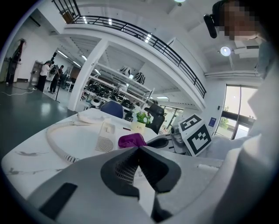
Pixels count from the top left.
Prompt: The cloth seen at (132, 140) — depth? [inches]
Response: The depth of the cloth seen at (132, 140) is 7.3 in.

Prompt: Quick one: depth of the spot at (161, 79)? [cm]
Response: Measured from the camera, the spot at (161, 79) is 288.6 cm away.

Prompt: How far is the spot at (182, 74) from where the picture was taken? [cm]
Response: The camera sees the spot at (182, 74) at a depth of 194.5 cm.

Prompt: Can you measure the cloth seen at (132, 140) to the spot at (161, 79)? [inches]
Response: The distance of the cloth seen at (132, 140) from the spot at (161, 79) is about 132.3 in.

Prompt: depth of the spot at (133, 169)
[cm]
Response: The depth of the spot at (133, 169) is 8.0 cm.

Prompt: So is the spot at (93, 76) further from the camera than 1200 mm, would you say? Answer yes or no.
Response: Yes

